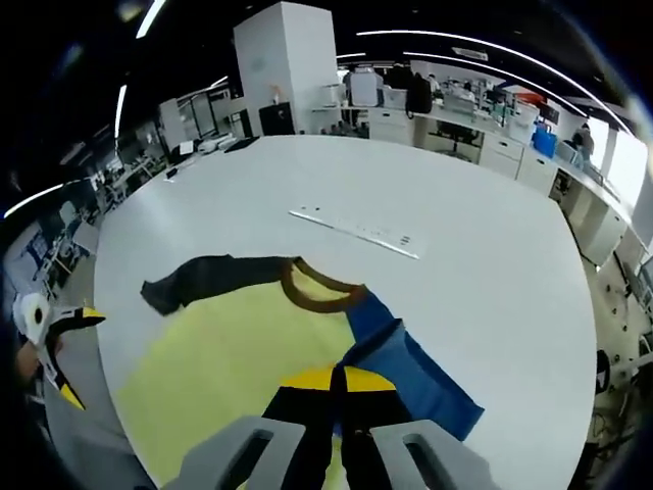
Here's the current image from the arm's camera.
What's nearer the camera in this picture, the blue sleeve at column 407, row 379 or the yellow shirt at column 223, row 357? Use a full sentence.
From the camera's viewpoint, the closer of the blue sleeve at column 407, row 379 and the yellow shirt at column 223, row 357 is the blue sleeve.
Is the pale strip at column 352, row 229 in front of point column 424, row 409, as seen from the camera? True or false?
false
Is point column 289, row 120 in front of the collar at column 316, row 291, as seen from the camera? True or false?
false
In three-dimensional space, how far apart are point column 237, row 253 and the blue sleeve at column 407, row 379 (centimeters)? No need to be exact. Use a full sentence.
The distance of point column 237, row 253 from the blue sleeve at column 407, row 379 is about 36 centimeters.
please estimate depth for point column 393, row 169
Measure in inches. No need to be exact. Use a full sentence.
Along the camera's viewing axis, point column 393, row 169 is 23 inches out.
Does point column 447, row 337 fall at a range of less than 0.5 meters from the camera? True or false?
true
